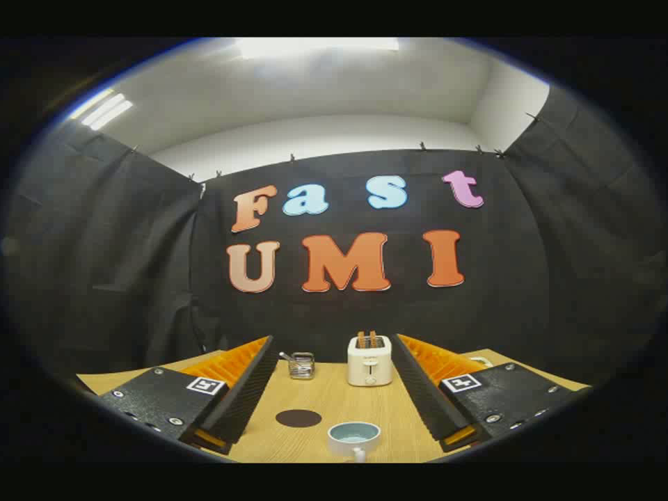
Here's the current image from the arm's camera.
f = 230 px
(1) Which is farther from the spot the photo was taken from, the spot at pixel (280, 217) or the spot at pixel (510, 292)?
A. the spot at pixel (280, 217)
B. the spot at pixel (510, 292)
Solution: A.
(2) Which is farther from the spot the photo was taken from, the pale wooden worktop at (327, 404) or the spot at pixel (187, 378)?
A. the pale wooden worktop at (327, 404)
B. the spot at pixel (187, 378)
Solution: A.
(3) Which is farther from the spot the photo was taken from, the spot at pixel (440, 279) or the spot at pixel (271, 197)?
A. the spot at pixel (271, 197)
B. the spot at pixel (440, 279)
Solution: A.
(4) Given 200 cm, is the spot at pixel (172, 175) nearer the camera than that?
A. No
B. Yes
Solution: B.
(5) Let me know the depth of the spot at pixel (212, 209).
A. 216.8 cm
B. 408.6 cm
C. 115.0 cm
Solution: C.
